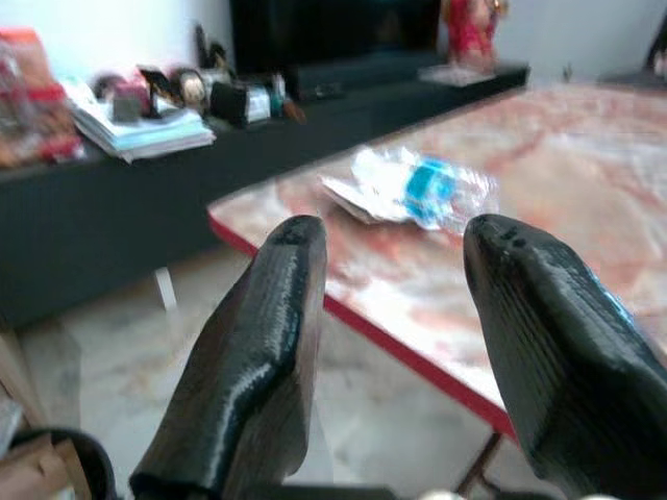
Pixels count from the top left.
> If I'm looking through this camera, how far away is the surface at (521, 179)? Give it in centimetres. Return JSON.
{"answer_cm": 45.6}
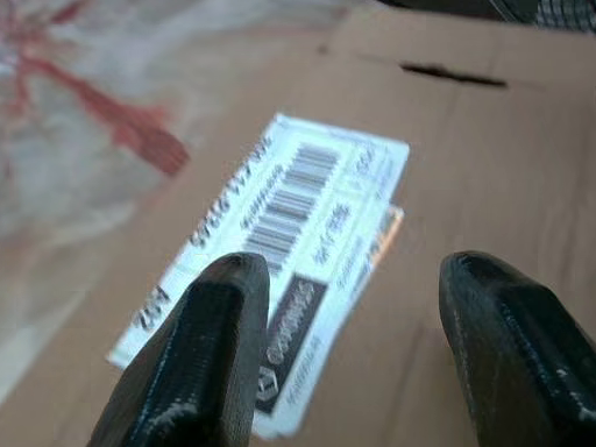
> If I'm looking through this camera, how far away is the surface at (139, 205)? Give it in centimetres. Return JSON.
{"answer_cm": 18.0}
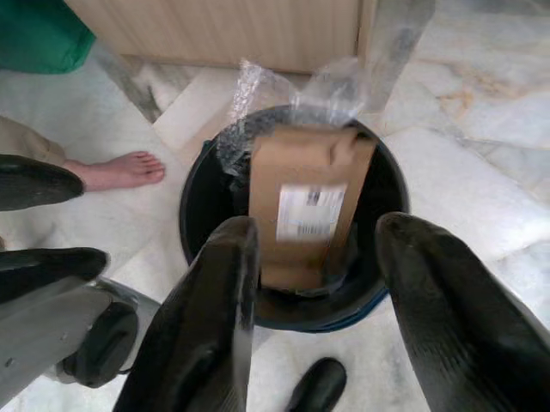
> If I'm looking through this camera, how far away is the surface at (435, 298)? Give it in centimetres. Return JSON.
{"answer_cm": 6.7}
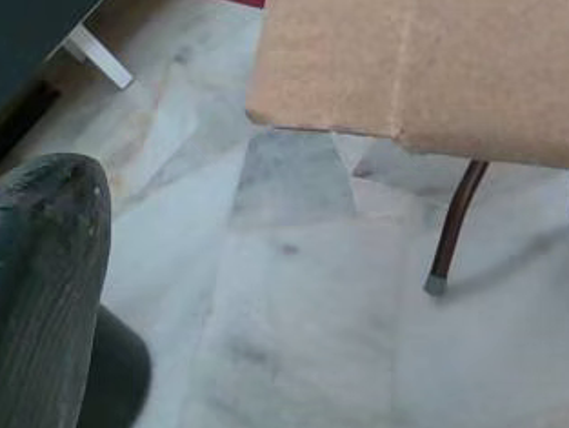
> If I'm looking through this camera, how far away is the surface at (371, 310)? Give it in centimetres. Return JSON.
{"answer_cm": 97.9}
